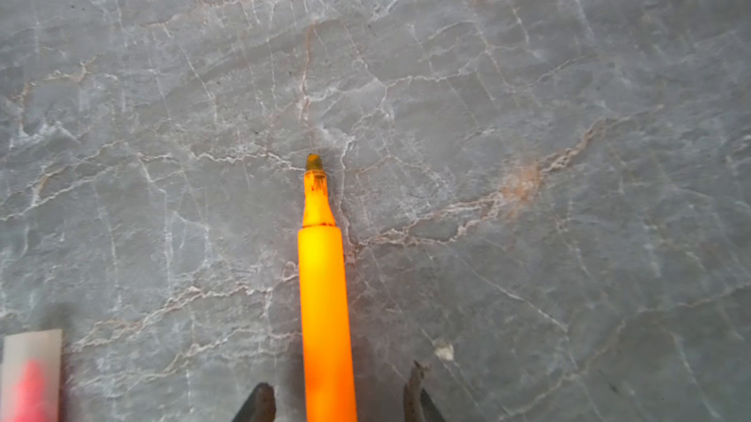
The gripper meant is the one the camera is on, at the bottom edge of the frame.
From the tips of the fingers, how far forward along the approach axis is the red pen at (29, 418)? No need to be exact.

approximately 8 millimetres

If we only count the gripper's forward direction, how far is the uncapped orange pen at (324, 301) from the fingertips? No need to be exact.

approximately 13 millimetres

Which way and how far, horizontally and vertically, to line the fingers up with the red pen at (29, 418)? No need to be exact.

left by 103 millimetres, down by 17 millimetres

